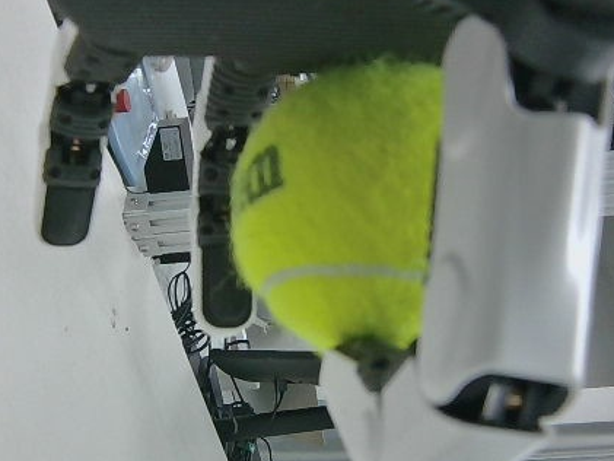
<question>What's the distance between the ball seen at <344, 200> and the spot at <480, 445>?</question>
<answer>4.4 cm</answer>
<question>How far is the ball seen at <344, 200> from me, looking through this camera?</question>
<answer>11.1 cm</answer>
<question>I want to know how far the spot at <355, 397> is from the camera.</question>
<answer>10.9 cm</answer>
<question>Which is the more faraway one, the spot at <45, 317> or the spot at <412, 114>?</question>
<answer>The spot at <45, 317></answer>
